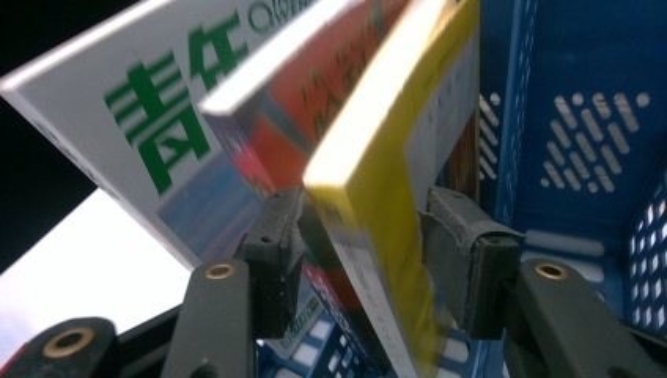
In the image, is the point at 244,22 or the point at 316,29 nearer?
the point at 316,29

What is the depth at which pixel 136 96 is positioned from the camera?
0.151 m

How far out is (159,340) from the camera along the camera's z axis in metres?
0.063

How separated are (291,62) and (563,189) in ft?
0.852

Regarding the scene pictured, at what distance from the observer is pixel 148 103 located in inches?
6.14

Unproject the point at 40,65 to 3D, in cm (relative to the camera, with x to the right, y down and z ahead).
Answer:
(-10.8, -4.6, 12.5)

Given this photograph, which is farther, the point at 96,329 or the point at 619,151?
the point at 619,151

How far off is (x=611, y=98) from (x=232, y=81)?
0.230 m

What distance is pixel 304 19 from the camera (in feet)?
0.438

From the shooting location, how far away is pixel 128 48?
0.144 metres

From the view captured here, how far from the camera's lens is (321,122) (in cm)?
13.3

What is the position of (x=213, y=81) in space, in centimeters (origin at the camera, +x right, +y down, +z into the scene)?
(-6.3, -5.6, 17.8)

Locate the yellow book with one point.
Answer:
(378,181)

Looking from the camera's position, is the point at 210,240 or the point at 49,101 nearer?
the point at 49,101

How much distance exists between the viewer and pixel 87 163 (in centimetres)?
14.2

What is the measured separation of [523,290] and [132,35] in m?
0.168

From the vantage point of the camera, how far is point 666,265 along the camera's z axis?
0.195 metres

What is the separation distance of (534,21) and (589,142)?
104 millimetres
